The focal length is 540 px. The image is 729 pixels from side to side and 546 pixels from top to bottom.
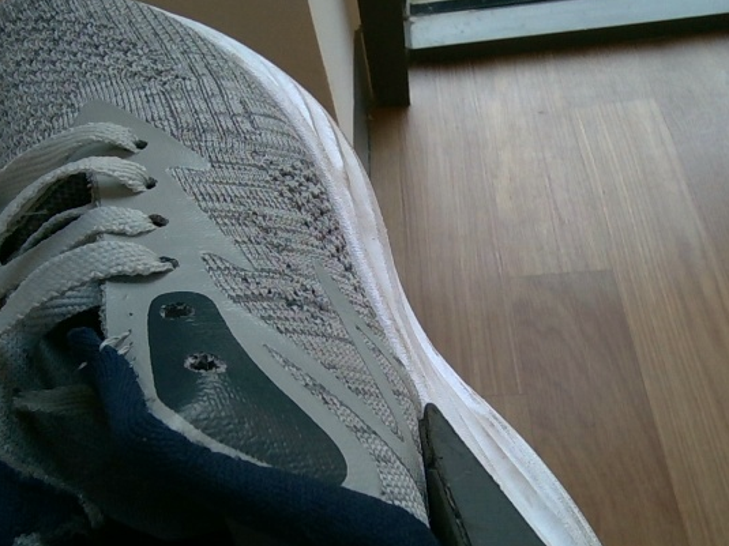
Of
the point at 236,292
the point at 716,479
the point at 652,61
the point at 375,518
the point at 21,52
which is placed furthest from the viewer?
the point at 652,61

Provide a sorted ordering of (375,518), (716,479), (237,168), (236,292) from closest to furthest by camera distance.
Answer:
(375,518), (236,292), (237,168), (716,479)

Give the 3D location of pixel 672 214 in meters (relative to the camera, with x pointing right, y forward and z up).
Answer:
(0.361, 0.635, 0.069)

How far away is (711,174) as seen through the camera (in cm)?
65.8

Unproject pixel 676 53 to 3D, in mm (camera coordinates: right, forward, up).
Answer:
(446, 784, 314)

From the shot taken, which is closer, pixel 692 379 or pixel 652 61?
pixel 692 379

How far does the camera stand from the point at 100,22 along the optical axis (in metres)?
0.145

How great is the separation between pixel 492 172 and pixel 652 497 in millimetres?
412

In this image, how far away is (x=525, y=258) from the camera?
0.626 metres

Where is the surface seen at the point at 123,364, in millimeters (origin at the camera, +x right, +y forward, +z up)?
(-30, 67, -11)

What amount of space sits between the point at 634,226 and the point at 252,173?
61.7 cm

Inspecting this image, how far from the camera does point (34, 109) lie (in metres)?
0.133

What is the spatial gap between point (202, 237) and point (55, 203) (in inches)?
1.42

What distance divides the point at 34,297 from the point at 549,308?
56.3 cm

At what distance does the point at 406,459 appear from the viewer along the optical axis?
7.5 centimetres

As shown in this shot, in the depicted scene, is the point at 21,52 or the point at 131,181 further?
the point at 21,52

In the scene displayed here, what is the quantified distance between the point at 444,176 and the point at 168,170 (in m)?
0.622

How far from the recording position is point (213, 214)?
0.331 feet

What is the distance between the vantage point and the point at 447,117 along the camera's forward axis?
0.767 metres

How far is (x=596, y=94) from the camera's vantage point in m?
0.757

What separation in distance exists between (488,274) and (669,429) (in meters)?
0.239

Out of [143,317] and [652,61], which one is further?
[652,61]

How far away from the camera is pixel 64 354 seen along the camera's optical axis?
0.281 feet
